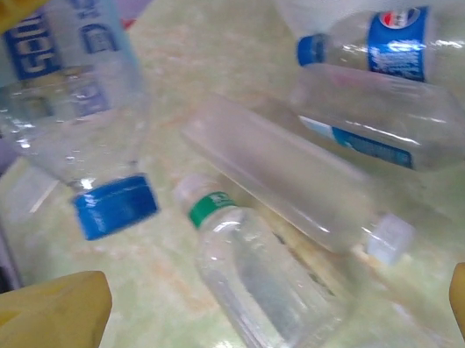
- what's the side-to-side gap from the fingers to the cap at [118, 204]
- 0.064 metres to the left.
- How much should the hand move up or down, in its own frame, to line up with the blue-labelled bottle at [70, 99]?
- 0.034 metres up.
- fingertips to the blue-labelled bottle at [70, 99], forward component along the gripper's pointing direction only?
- Approximately 0.061 metres.
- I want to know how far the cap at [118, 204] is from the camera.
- Approximately 0.139 metres.
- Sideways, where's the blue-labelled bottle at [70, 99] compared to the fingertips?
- 0.082 metres to the left.
